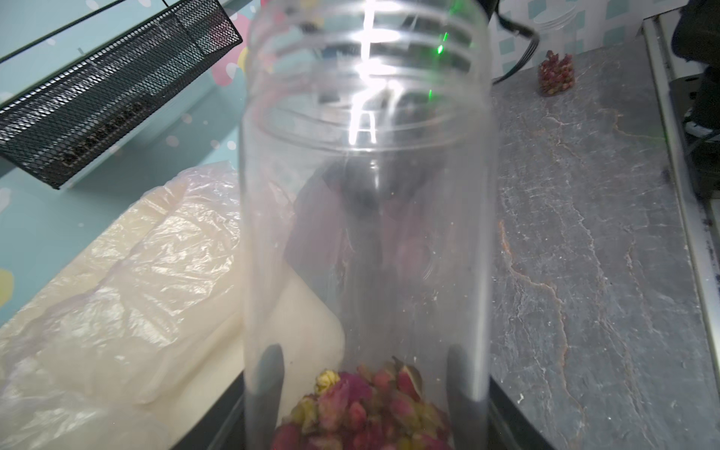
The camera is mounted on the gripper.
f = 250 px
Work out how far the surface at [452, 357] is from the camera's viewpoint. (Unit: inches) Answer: 6.1 in.
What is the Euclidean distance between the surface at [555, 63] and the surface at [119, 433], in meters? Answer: 0.683 m.
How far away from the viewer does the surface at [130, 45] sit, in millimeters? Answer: 460 mm.
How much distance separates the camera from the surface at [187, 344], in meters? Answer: 0.157 m.
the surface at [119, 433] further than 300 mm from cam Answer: No.
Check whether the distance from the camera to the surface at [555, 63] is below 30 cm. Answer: No.
